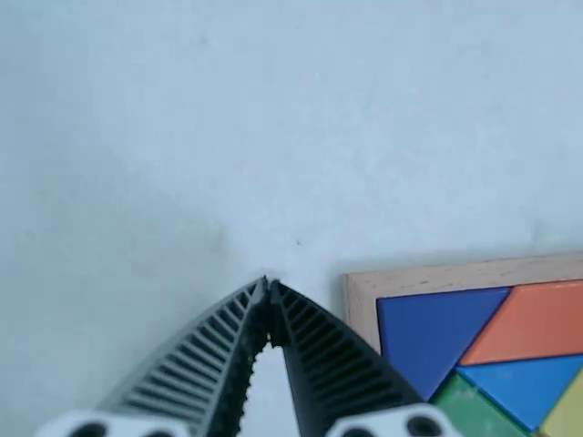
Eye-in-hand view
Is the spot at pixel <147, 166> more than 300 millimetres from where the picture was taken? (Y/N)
N

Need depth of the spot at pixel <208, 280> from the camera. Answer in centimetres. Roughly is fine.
about 16 centimetres

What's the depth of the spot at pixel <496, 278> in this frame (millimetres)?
about 151 millimetres

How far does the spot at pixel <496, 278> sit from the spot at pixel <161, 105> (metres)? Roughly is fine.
about 0.14 metres

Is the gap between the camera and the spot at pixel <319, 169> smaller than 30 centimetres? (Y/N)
Y

